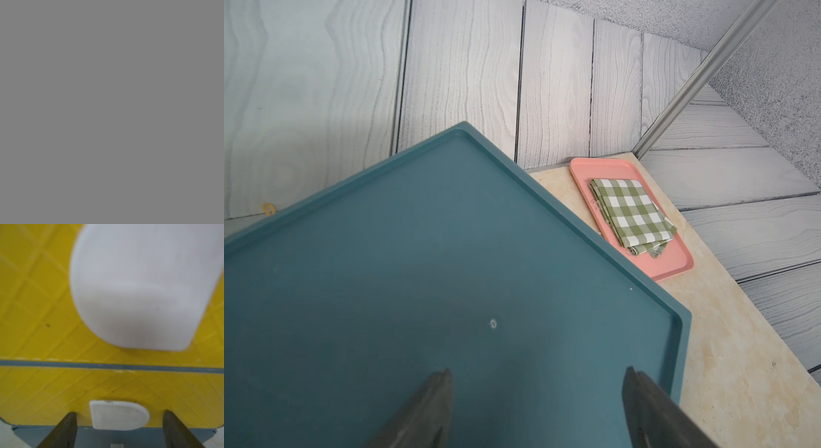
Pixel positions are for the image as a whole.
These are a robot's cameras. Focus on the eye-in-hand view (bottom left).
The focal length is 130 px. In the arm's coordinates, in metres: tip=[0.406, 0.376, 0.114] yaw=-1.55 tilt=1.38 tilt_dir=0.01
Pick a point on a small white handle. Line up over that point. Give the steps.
Small white handle: pixel (119, 416)
Where the gripper would land: (121, 414)
Gap right in the image: about -0.002 m
Gap up in the image: about -0.004 m
Image right, in the arm's axes = (cos(yaw), sin(yaw)) = (cos(-1.55), sin(-1.55)) = (0.021, -1.000)
Image up, in the arm's axes = (-sin(yaw), cos(yaw)) = (1.000, 0.021)
Move = gap right * image right + gap up * image up = -0.002 * (0.021, -1.000) + (-0.004) * (1.000, 0.021) = (-0.004, 0.002) m
Goal = tip + move = (0.406, 0.376) + (-0.004, 0.002) = (0.402, 0.378) m
Length of the move = sqrt((-0.004)^2 + 0.002^2) = 0.004 m
Lined up to begin with (within 0.02 m)? 0.004 < 0.02, so yes
